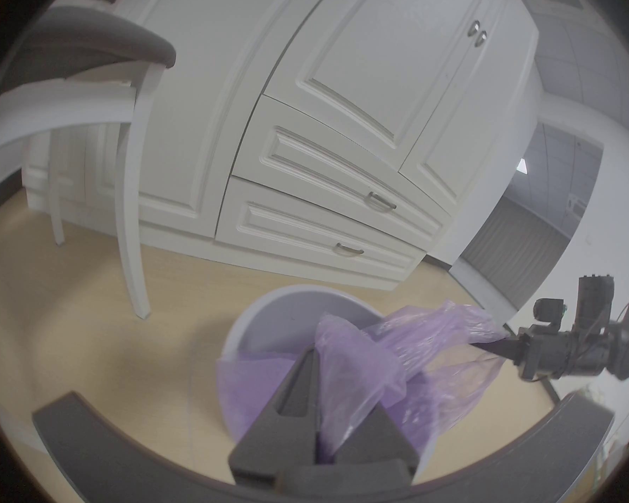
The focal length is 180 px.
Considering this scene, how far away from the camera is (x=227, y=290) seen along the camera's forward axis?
451 mm

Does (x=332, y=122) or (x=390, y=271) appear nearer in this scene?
(x=332, y=122)

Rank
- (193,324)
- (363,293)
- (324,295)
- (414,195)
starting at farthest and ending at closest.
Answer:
(363,293) > (414,195) > (193,324) > (324,295)

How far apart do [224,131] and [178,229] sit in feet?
0.89

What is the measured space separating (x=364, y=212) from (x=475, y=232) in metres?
2.17

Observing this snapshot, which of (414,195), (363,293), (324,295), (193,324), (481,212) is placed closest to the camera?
(324,295)

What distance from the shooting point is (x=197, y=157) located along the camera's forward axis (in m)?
0.33

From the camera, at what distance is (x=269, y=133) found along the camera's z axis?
34.1 centimetres

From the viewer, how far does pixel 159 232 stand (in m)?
0.40

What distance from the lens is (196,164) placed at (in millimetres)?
338

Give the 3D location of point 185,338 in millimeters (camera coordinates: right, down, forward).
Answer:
(-258, 173, 298)

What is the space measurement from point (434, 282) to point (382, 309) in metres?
0.97

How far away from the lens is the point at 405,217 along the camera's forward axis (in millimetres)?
568

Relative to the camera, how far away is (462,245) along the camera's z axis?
5.866 feet

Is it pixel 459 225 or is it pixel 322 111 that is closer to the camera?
pixel 322 111

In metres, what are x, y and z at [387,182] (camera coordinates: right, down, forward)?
(0.206, -0.195, 0.475)

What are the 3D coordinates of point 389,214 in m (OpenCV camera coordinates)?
(0.236, -0.118, 0.545)

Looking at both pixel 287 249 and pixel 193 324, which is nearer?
pixel 193 324

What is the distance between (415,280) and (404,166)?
918 millimetres

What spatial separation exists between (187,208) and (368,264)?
0.61 meters

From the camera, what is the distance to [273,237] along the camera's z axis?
1.656 feet

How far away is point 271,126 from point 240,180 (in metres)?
0.14

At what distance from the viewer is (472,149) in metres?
0.47
